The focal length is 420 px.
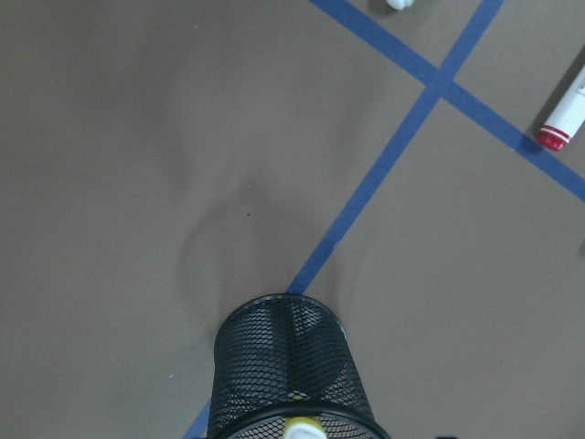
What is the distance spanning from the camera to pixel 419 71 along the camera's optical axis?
217 mm

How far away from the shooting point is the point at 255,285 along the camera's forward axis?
0.812 feet

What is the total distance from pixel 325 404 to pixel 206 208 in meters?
0.118

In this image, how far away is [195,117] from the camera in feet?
0.702

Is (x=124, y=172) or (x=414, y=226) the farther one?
(x=414, y=226)

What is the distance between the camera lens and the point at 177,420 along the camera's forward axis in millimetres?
273

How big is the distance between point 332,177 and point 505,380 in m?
0.190

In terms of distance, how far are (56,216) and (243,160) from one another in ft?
0.338

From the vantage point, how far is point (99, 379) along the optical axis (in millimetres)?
258

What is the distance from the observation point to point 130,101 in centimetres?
20.9

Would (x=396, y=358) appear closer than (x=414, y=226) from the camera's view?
No

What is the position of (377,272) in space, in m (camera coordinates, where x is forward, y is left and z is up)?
(0.252, -0.050, -0.030)

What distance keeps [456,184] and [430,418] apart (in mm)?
166

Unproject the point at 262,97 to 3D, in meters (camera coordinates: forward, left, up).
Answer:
(0.214, 0.015, 0.062)

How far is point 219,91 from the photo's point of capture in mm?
211

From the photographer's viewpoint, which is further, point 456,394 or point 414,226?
point 456,394

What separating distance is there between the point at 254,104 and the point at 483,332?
0.202 meters

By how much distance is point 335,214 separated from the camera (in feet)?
0.780

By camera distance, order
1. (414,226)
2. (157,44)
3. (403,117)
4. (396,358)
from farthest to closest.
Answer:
(396,358) > (414,226) > (403,117) > (157,44)

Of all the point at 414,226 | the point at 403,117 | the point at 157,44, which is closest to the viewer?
the point at 157,44

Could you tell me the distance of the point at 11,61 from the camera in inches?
7.79

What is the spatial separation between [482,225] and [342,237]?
83 mm

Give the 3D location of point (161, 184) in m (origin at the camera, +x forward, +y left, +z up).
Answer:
(0.223, 0.069, 0.019)
